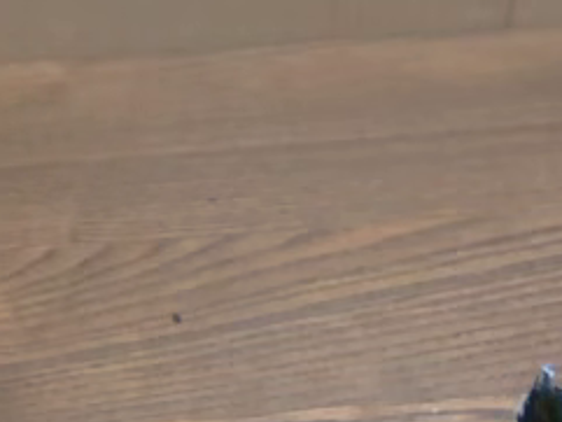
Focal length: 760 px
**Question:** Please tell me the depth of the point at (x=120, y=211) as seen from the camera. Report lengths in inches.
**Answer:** Roughly 16.5 inches.

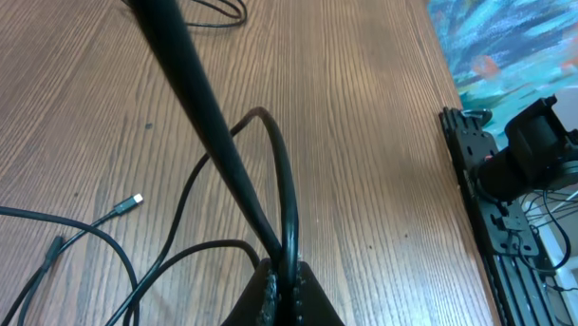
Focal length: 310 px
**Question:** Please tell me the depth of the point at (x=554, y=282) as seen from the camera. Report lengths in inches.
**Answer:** Roughly 49.2 inches.

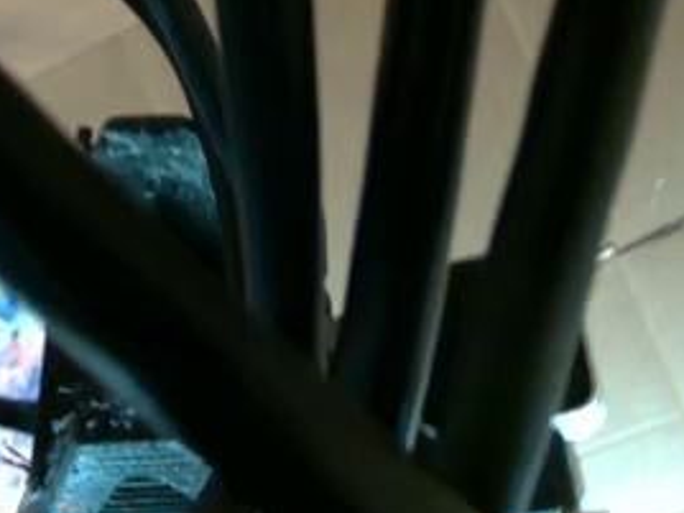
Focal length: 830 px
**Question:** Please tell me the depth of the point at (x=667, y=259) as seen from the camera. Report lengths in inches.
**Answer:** Roughly 34.9 inches.

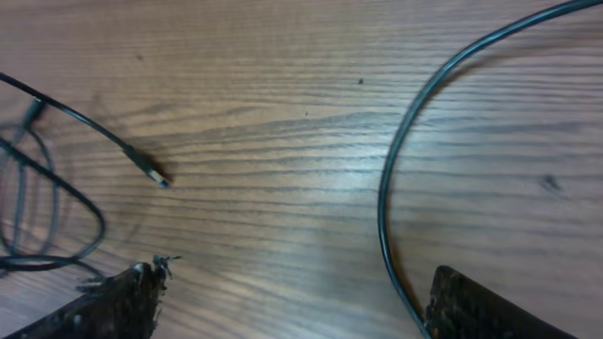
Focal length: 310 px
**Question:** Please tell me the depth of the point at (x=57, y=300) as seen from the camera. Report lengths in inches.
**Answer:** Roughly 10.5 inches.

